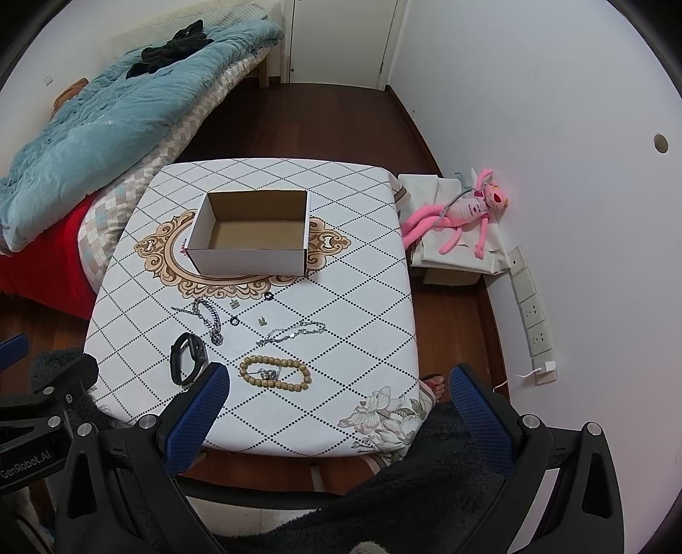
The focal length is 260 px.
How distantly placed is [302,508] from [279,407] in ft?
0.519

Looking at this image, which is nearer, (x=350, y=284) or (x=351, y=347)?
(x=351, y=347)

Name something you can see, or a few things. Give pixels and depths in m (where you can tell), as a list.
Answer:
- thick silver chain (211, 320)
- power strip (533, 315): 0.627 m
- patterned table (362, 298): 0.397 m
- thin silver bracelet (294, 333)
- pink plush toy (460, 217): 0.814 m
- black watch band (188, 358)

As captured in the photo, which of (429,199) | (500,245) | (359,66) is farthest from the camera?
(359,66)

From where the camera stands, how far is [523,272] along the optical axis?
675 millimetres

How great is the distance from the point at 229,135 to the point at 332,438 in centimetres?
159.5

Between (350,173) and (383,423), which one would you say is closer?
(383,423)

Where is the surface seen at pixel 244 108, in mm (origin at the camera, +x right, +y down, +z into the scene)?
(-676, -1287, 1451)

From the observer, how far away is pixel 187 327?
1.112ft

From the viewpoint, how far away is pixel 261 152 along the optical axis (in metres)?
1.204

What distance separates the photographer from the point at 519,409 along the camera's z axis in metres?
0.638

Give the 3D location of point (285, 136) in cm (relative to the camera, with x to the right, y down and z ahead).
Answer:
(-30.7, -87.0, 129.5)

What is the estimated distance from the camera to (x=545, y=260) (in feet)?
1.887

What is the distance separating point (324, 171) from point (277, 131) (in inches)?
42.94

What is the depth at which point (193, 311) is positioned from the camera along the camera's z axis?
1.151ft

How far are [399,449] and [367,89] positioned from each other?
2.505m

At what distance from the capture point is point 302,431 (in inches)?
11.78

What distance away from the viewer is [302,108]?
1494mm
